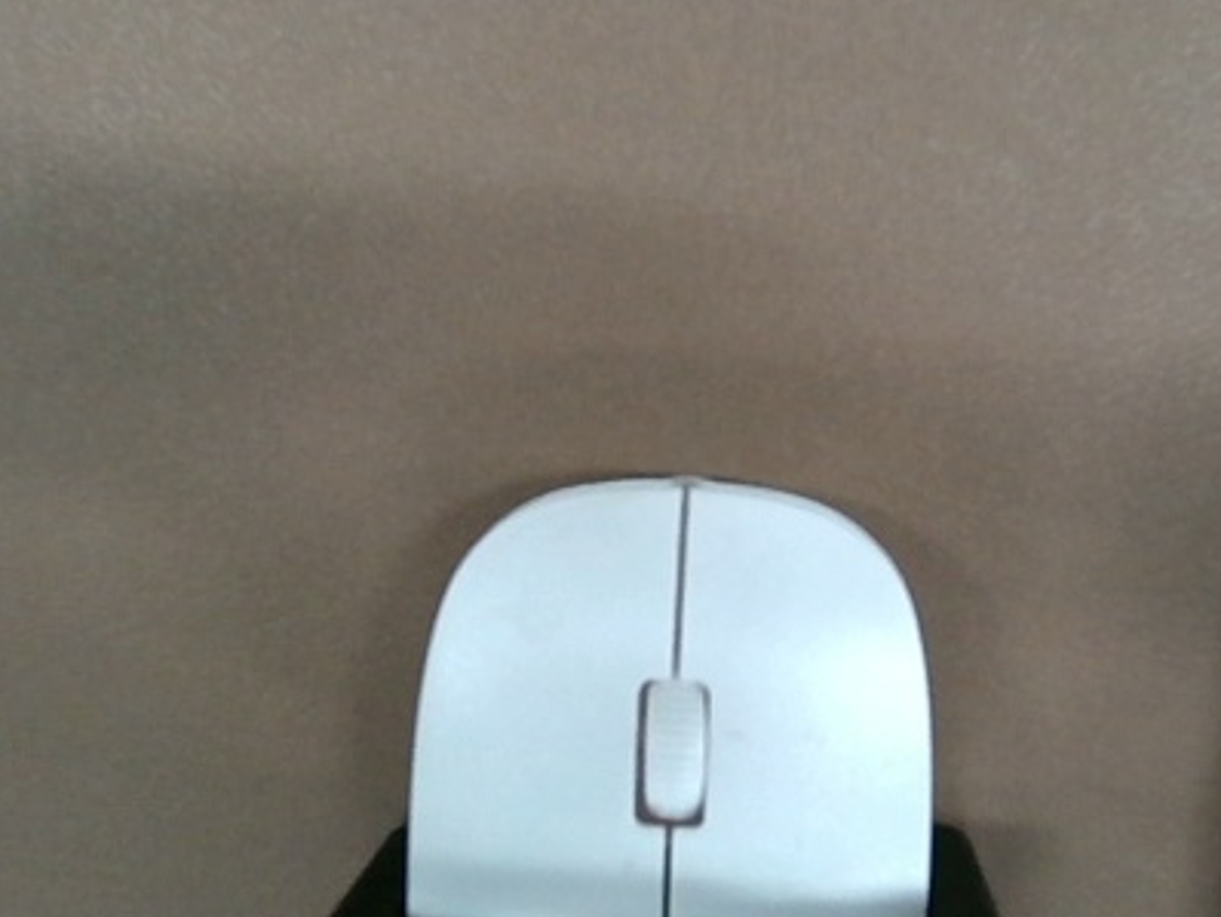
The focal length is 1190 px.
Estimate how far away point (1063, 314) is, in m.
0.131
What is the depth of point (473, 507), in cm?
13.7
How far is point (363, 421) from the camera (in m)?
0.135
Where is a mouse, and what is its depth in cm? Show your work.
Position in the image: (667, 854)
Opposite edges: (409, 841), (928, 841)
Size in the image = 928 - 409 = 519 px
Physical size: about 5.6 cm
Depth = focal length * physical size / size in the image = 1190 * 5.6 / 519 = 12.8 cm
